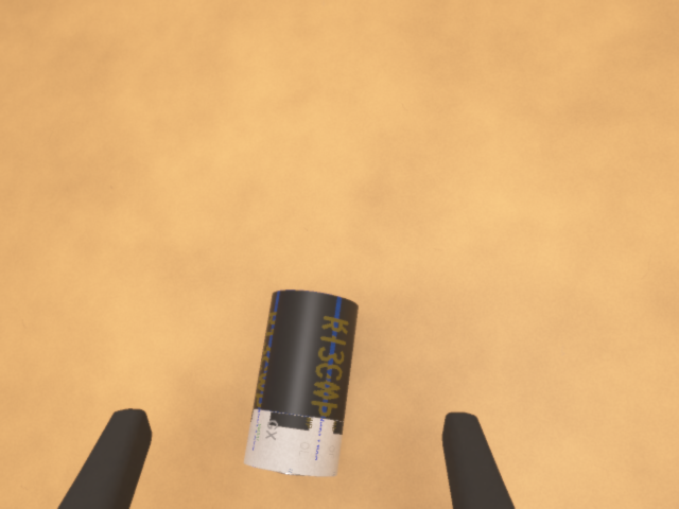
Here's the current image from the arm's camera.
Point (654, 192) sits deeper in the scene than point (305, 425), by 4cm.
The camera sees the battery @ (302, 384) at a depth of 20cm.
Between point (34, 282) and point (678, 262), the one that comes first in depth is point (678, 262).
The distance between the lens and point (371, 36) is 27cm.
